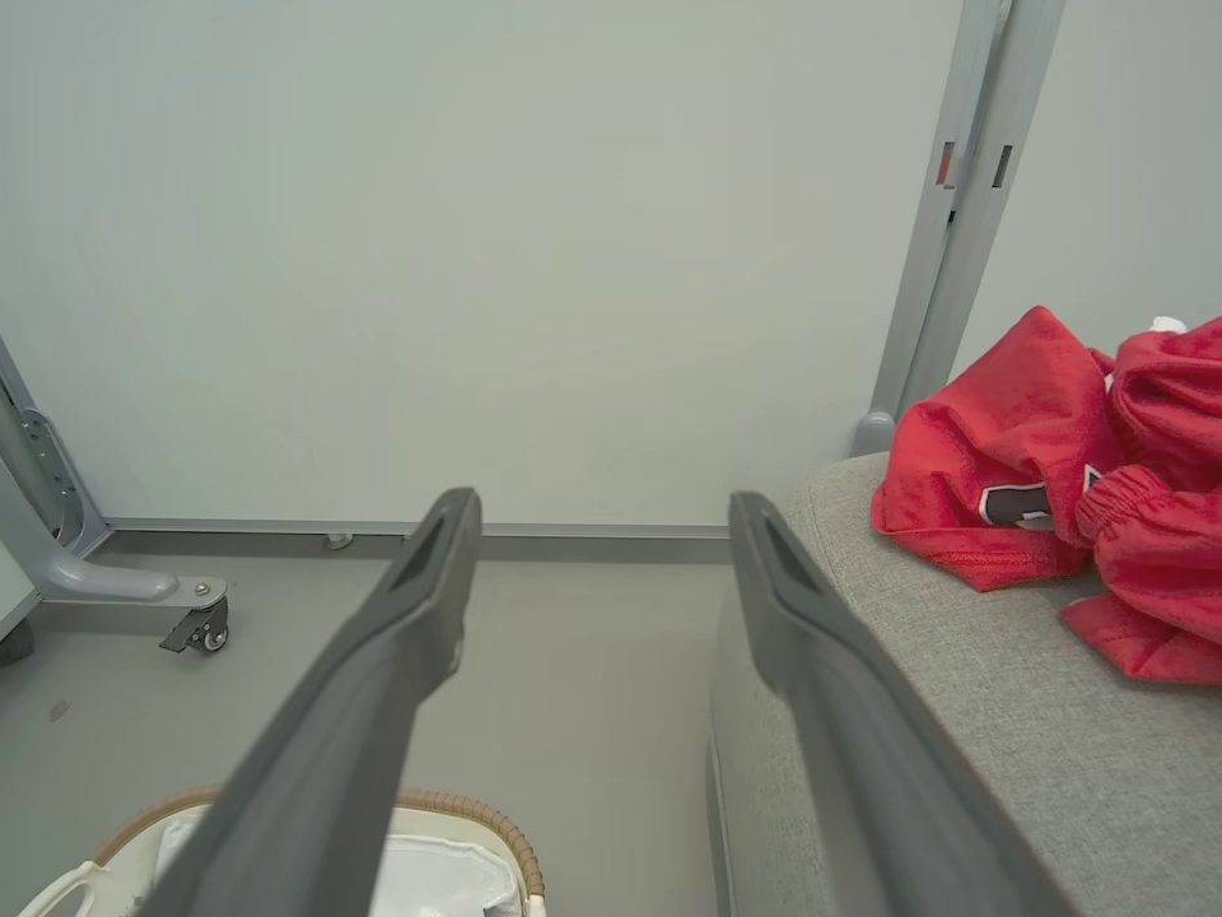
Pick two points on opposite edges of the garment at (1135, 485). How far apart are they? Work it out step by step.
Physical size: about 13.7 cm
Opposite edges: (1135, 335), (1135, 676)
Size in pixels = 676 - 335 = 341 px
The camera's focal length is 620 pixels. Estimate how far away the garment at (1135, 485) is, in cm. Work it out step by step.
Distance = focal length * physical size / size in pixels = 620 * 13.7 / 341 = 24.9 cm
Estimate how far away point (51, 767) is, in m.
0.595
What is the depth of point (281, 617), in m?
0.759
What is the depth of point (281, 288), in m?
0.629
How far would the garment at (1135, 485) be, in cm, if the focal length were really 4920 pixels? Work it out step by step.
Distance = focal length * physical size / size in pixels = 4920 * 13.7 / 341 = 197.7 cm
